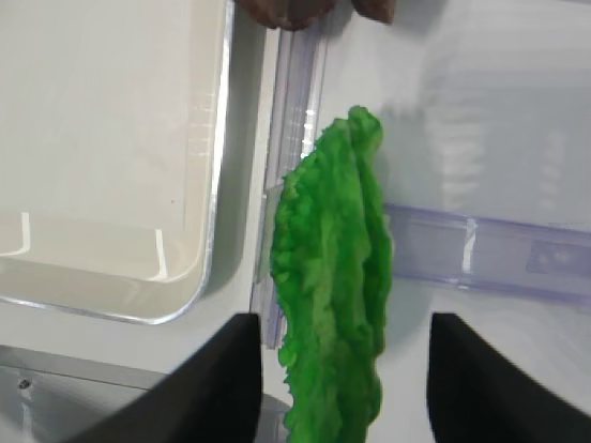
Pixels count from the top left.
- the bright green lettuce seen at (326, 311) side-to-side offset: left 0.2 inches
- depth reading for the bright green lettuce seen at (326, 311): 6.4 inches
